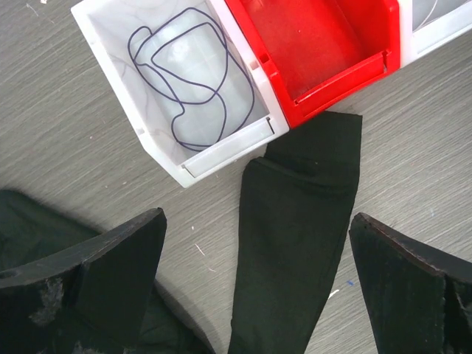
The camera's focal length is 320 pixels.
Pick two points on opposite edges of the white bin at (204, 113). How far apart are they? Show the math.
Real size ≈ 11.9 cm
Edges: (120, 102), (243, 36)
Apparent size = √((243 − 120)² + (102 − 36)²) = 140 px
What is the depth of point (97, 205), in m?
0.356
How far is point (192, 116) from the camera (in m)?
0.344
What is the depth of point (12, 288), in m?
0.060
